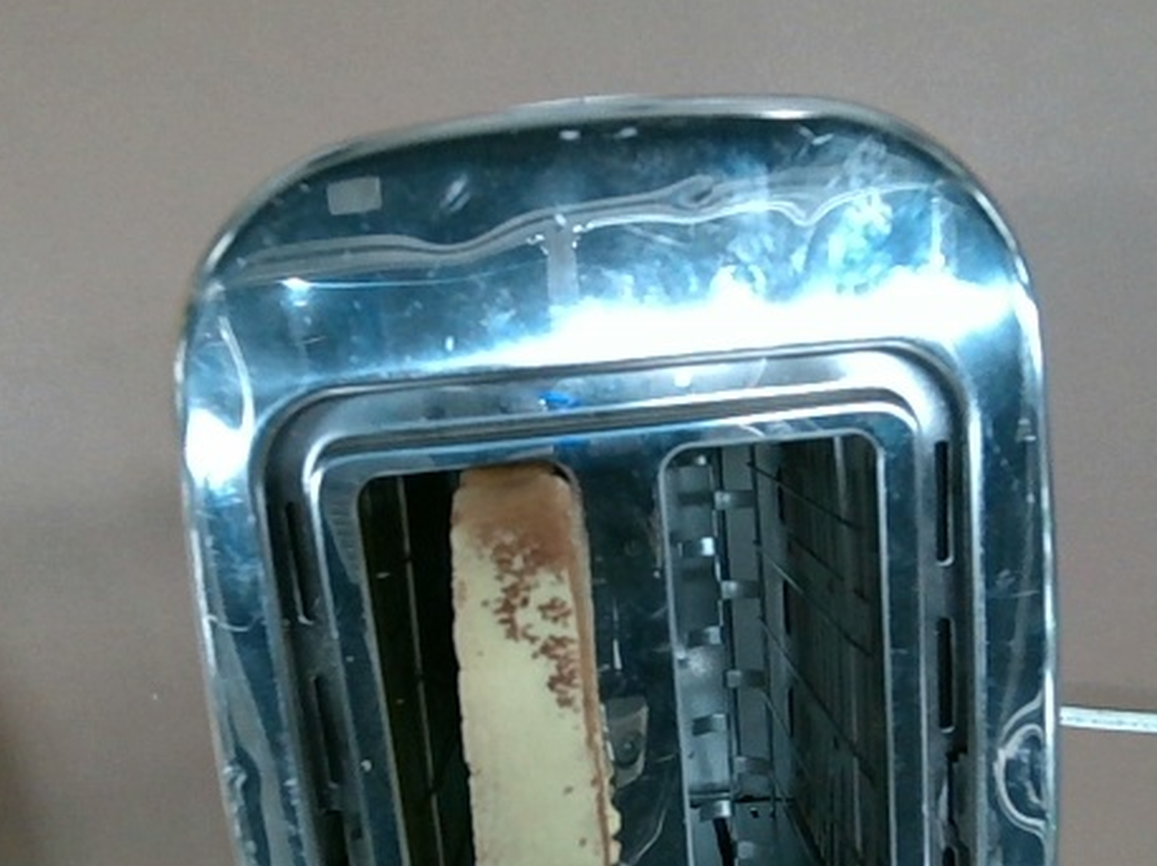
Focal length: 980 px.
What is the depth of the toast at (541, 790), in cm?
13.8
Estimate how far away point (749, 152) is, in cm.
15.4
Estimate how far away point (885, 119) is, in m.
0.157
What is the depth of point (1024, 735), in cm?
17.6
